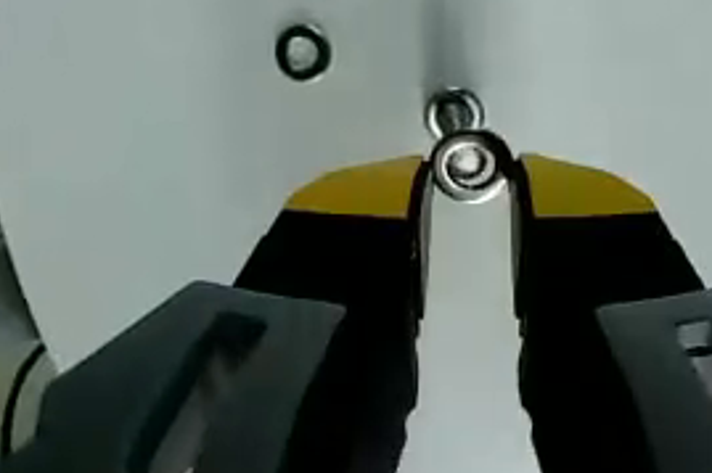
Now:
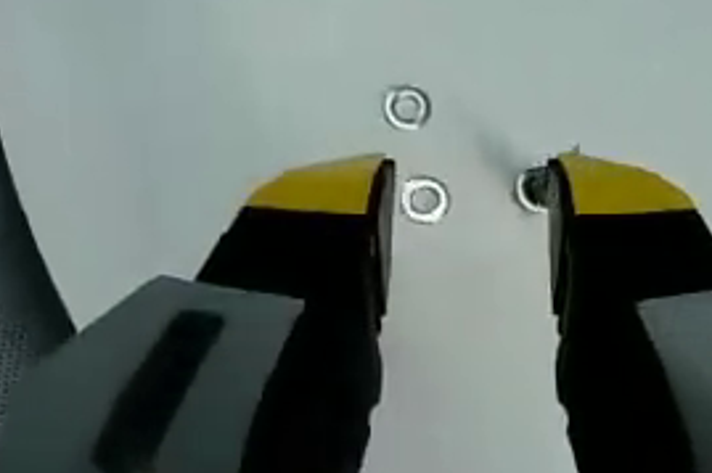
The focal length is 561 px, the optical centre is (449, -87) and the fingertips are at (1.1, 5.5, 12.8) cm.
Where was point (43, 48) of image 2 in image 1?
out of view
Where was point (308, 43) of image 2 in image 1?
out of view
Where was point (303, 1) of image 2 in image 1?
out of view
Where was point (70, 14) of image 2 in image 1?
out of view
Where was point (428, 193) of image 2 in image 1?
[312, 48]
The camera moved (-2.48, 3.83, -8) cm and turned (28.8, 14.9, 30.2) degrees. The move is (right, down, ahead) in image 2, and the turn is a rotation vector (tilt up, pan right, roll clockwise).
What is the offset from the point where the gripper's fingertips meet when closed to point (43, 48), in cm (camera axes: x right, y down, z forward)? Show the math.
Same point in image 1: out of view, so can't triangulate
Estimated depth: about 22.2 cm
Right of the camera: about -20.4 cm
Down from the camera: about 6.9 cm
From the fingertips = (right, down, depth) - fingertips = (-20.4, 6.9, 22.2) - (1.1, 5.5, 12.8) = (-21.5, 1.4, 9.4) cm
If I closed now, would that point be between the fingertips? no
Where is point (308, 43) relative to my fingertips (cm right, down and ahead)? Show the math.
Same point in image 1: out of view, so can't triangulate
Estimated depth: about 24.1 cm
Right of the camera: about -6.3 cm
Down from the camera: about 5.9 cm
From the fingertips = (right, down, depth) - fingertips = (-6.3, 5.9, 24.1) - (1.1, 5.5, 12.8) = (-7.4, 0.4, 11.3) cm
If I closed now, would that point be between the fingertips? no
